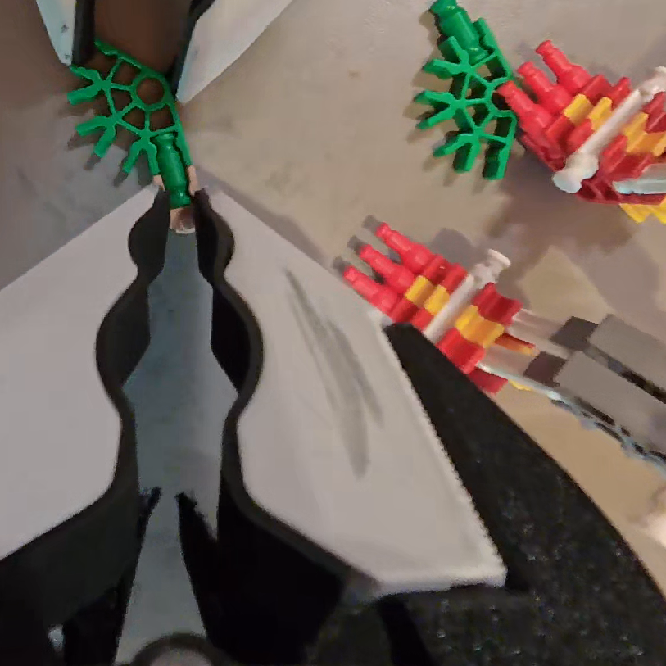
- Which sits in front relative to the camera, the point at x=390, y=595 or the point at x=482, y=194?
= point at x=390, y=595
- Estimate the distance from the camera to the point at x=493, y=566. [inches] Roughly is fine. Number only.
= 3
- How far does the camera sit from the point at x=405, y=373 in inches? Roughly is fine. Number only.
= 4
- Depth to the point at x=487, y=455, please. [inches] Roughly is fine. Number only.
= 3
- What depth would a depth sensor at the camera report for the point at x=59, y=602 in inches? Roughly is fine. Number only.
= 3
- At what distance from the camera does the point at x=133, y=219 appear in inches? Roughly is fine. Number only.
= 4
